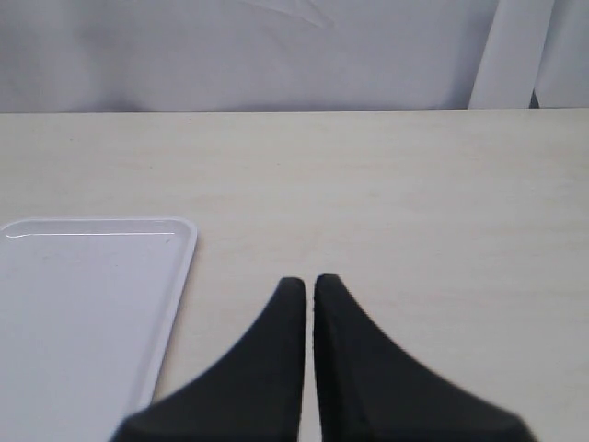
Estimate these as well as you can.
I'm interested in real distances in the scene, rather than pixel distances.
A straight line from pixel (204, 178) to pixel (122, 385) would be 27.6 centimeters long.
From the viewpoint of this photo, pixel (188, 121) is 68.2 centimeters away.
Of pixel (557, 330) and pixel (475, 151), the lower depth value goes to pixel (557, 330).
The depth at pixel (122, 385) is 31.3 centimeters.
